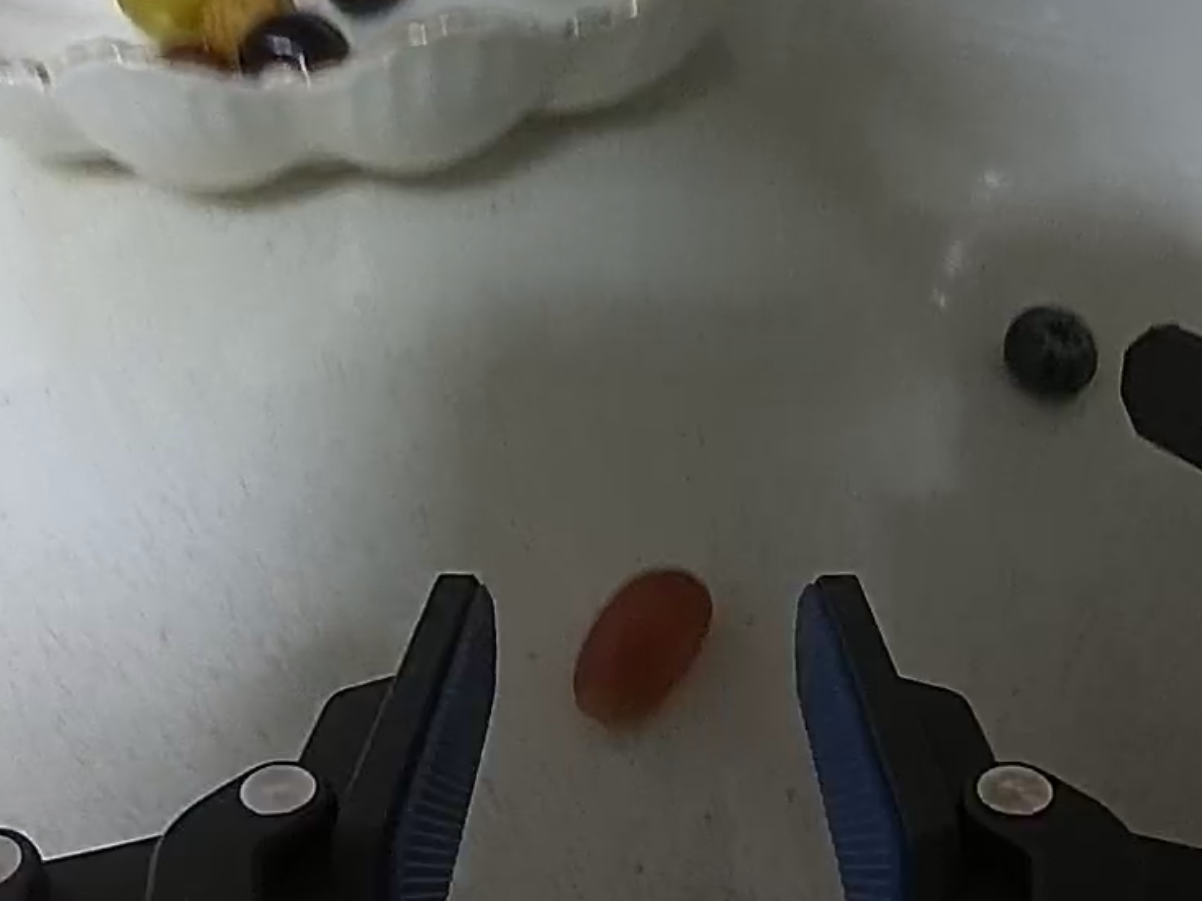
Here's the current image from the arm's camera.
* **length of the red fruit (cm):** 3.0
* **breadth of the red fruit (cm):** 1.9
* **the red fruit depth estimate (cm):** 16.2
